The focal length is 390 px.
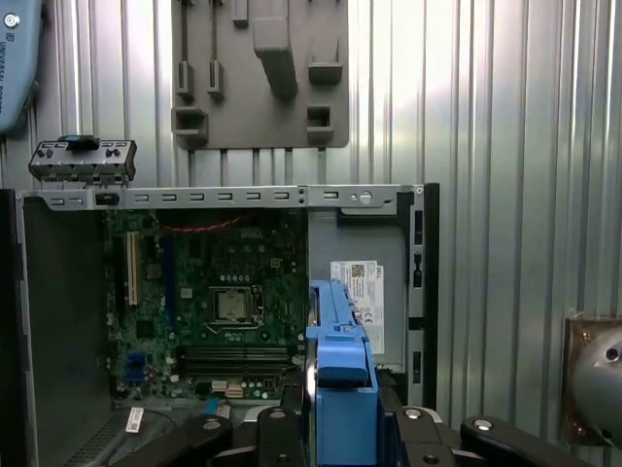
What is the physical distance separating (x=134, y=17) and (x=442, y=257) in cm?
47.3

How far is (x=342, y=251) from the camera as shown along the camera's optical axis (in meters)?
0.312

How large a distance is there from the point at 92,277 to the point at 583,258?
1.915 ft

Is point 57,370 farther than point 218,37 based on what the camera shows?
No

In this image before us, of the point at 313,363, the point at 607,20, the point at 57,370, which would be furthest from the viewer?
the point at 607,20

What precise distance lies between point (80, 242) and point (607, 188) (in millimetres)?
611

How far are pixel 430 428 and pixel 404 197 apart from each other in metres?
0.216

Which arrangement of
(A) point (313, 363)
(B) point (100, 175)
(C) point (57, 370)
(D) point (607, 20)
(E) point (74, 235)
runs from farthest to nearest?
(D) point (607, 20)
(E) point (74, 235)
(C) point (57, 370)
(B) point (100, 175)
(A) point (313, 363)

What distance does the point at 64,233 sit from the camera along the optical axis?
0.375 meters

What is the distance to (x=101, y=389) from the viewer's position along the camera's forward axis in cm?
45.3

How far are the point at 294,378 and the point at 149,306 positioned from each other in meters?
0.369

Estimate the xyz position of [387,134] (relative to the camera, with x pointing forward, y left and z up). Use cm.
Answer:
(46.1, -9.2, 12.4)

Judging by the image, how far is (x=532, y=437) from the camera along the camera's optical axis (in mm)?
101

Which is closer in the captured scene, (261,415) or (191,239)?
(261,415)

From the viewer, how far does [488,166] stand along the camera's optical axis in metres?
0.461

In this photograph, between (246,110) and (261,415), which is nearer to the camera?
(261,415)

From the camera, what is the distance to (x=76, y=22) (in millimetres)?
464

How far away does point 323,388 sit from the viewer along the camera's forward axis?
5.17 inches

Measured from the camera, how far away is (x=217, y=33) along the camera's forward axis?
451 mm

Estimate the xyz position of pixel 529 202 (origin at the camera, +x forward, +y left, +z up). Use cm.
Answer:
(46.1, -26.4, 4.3)

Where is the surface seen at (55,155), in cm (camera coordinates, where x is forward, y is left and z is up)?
(34.1, 22.9, 7.4)

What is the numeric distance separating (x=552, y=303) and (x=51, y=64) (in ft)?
2.230

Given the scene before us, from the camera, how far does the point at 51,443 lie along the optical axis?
350 mm
